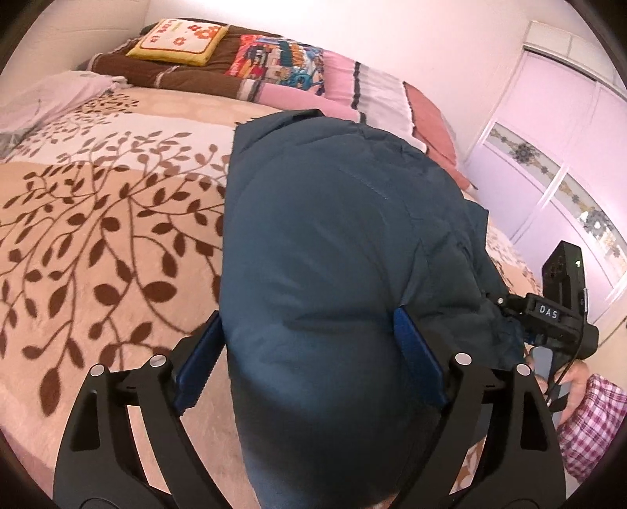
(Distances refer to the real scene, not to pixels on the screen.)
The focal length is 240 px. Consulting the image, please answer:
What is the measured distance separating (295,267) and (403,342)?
2.29 inches

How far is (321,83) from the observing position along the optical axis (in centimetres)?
77.9

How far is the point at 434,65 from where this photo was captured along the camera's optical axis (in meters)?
1.06

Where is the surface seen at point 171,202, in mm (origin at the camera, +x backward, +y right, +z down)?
(-225, -150, -52)

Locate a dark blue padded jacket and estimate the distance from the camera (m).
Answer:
(333, 255), 0.105 m

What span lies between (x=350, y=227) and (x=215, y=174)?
0.25m

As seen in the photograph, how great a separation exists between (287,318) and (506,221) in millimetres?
1936

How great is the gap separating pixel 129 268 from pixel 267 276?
140 mm

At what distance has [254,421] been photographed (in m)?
0.08

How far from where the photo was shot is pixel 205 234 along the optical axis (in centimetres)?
21.6

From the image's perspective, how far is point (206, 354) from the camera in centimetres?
8.3

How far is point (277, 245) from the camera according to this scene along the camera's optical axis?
0.11m

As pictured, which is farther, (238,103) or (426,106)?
(426,106)

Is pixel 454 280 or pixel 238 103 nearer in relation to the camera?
pixel 454 280

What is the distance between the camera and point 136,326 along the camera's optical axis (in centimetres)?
12.9

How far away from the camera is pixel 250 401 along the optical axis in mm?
83

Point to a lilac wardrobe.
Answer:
(557, 137)

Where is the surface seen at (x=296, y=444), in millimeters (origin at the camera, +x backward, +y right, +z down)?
(-70, -5, 76)

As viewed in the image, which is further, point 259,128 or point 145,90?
point 145,90
